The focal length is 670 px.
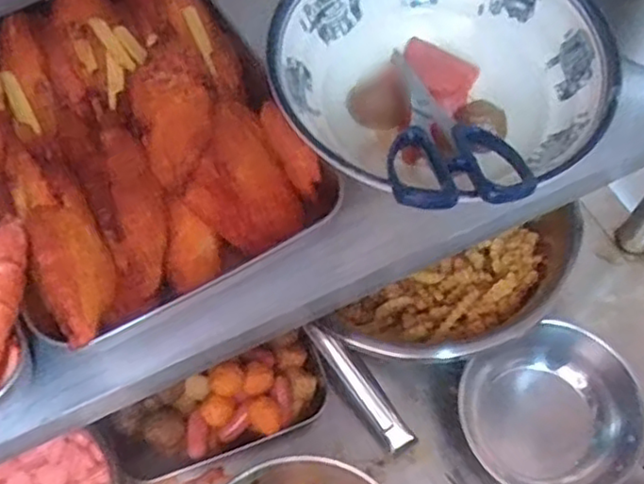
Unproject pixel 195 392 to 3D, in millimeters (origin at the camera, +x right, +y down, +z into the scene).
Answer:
(-113, 137, 596)

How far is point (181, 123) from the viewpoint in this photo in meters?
0.42

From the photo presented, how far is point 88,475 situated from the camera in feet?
1.77

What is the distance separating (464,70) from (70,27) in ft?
0.83

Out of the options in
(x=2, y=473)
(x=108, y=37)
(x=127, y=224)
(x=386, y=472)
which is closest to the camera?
(x=127, y=224)

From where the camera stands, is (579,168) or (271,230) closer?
(271,230)

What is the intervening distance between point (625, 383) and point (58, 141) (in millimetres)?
498

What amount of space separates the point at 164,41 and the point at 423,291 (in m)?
0.34

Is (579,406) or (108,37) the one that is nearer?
(108,37)

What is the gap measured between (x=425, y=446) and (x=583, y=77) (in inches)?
13.81

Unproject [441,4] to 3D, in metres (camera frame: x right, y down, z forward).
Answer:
(0.084, -0.163, 0.481)

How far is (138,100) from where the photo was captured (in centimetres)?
42.4

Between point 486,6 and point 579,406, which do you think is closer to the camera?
point 486,6

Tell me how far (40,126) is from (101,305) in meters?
0.13

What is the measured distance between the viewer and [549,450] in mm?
611

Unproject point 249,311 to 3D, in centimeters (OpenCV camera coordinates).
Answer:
(-4.7, 4.7, 43.8)

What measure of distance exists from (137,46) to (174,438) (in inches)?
12.77

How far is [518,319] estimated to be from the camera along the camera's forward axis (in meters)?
0.60

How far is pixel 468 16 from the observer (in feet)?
1.58

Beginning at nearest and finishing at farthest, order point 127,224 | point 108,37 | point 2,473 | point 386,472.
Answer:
1. point 127,224
2. point 108,37
3. point 2,473
4. point 386,472

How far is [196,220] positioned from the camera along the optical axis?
1.386 feet

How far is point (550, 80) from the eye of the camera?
0.45 m

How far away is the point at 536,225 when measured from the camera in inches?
26.80
